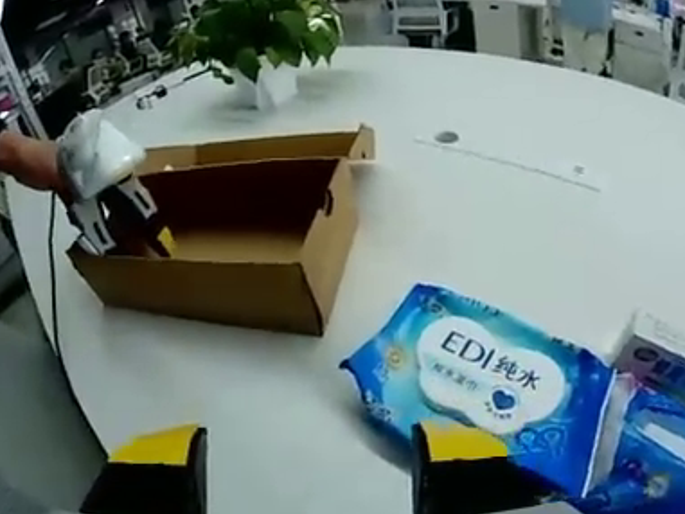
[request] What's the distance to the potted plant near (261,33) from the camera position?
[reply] 25.9 inches
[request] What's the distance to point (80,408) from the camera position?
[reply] 11.9 inches
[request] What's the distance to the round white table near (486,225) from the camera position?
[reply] 15.6 inches
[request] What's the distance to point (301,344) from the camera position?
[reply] 12.7 inches
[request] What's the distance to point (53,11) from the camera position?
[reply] 138.6 inches
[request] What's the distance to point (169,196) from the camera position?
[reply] 18.5 inches
